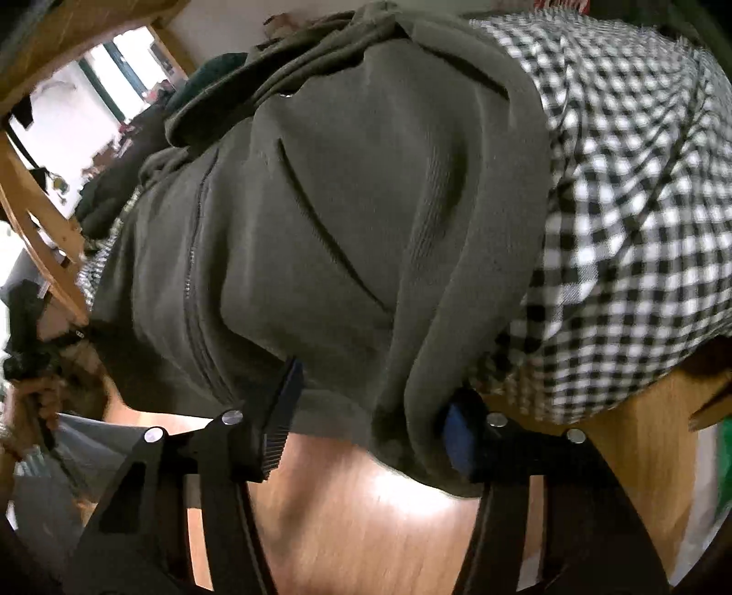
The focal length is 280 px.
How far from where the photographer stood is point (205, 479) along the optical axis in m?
0.050

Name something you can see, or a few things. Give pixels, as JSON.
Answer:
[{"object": "wooden table", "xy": [366, 527]}, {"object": "black-and-white checked cloth", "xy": [641, 206]}, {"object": "grey zip hoodie", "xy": [343, 206]}]

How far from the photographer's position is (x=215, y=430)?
6.8 centimetres

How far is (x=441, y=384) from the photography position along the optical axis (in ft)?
0.294

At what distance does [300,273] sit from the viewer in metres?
0.136

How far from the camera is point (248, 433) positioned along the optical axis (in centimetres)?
6.9

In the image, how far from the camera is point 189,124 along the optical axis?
0.716 feet

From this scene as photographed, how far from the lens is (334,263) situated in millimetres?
129

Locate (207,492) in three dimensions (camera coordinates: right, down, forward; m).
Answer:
(-0.037, 0.046, 0.047)

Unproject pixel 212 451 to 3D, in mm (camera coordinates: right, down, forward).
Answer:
(-41, 41, 60)

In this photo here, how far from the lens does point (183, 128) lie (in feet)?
0.717
